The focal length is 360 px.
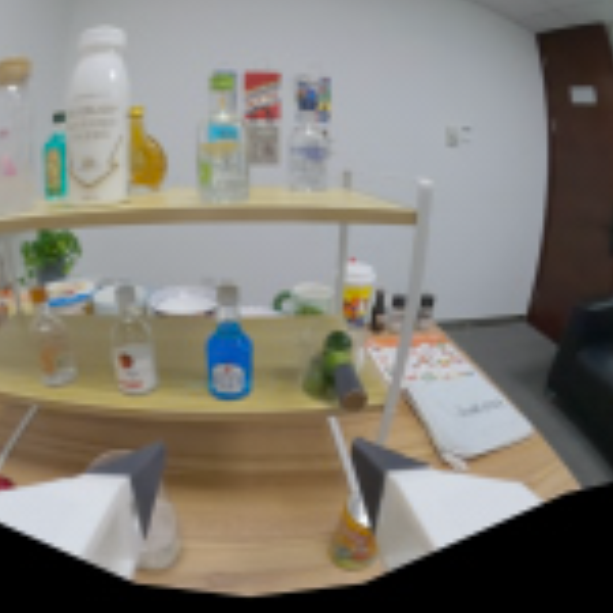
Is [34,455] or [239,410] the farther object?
[34,455]

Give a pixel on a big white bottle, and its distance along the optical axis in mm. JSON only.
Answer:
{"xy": [100, 116], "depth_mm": 194}

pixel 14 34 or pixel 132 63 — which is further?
pixel 132 63

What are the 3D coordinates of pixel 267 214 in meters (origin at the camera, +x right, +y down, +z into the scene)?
(-0.025, -0.061, 0.230)

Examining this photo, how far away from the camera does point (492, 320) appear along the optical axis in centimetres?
264.2

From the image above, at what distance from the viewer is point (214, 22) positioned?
1513 millimetres

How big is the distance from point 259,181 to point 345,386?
186.6 cm

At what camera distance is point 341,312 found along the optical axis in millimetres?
489

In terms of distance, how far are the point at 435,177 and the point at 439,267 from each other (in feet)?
2.024

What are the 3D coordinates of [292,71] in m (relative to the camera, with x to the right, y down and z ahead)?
(-0.034, -1.332, 1.722)

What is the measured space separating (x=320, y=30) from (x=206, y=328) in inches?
81.02

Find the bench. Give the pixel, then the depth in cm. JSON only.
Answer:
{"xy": [284, 537], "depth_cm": 32.6}

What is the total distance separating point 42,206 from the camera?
0.245 meters

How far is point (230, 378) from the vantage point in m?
0.291

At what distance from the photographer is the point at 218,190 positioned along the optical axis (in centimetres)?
23.3

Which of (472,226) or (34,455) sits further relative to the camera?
(472,226)

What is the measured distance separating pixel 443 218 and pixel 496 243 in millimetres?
555

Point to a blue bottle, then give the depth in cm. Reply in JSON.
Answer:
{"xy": [230, 361], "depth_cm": 28.6}

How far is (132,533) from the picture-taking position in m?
0.082

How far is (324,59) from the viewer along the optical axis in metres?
1.720
